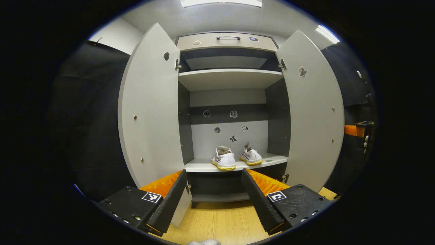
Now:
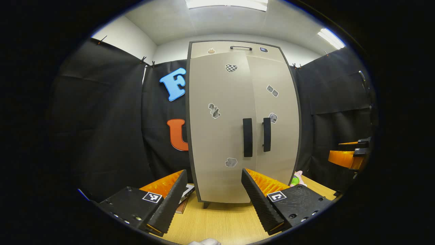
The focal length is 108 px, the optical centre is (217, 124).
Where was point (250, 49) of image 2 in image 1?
[238, 38]
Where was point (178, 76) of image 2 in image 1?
hidden
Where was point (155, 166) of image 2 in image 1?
hidden
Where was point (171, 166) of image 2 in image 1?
hidden
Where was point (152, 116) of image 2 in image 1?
hidden
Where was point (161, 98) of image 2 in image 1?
hidden
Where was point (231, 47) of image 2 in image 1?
[217, 38]
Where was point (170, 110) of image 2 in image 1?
hidden
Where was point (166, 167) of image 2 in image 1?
hidden
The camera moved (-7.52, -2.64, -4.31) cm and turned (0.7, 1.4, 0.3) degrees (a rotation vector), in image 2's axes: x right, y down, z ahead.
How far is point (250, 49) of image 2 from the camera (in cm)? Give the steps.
Match in image 1: (238, 38)
Lens distortion: too large to triangulate
Depth ≈ 39.7 cm
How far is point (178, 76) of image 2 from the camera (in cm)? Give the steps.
Match in image 1: hidden, so can't triangulate
Depth ≈ 88.9 cm
